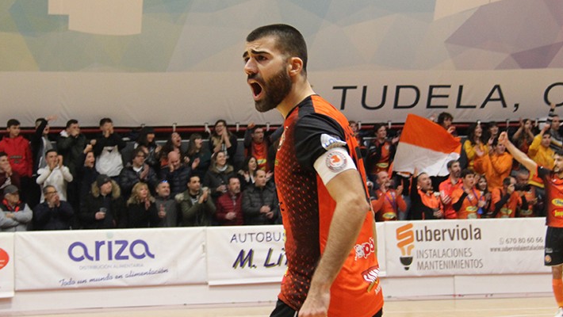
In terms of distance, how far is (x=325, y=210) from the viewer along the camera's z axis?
342 cm

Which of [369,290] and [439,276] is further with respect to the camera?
[439,276]

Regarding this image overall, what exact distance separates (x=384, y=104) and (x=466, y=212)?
4809 millimetres

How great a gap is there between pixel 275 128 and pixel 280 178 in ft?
55.0

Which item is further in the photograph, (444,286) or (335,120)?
(444,286)

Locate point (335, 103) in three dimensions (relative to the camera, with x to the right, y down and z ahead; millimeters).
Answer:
(1381, -1401, 20536)

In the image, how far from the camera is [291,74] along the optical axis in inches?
143

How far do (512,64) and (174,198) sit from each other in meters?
9.72

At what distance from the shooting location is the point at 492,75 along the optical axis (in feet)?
68.3

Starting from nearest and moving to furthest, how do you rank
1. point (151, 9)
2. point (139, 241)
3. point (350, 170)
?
point (350, 170), point (139, 241), point (151, 9)

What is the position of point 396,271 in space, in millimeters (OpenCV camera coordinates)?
(2290, 2244, 15965)

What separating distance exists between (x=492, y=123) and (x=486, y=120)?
82cm

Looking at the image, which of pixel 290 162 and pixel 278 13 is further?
pixel 278 13

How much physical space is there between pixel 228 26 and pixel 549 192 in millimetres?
9072

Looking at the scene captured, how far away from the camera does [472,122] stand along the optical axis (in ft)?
70.0

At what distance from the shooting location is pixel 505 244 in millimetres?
16407

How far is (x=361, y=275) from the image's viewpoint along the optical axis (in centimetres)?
348

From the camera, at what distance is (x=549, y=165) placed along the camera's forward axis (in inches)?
740

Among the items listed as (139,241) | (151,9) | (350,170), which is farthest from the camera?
(151,9)

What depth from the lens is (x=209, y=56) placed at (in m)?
19.1

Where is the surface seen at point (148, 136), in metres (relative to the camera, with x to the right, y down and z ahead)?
(-2.94, -0.48, 17.80)

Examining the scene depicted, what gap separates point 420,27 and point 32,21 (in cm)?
901

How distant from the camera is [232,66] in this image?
63.3 feet
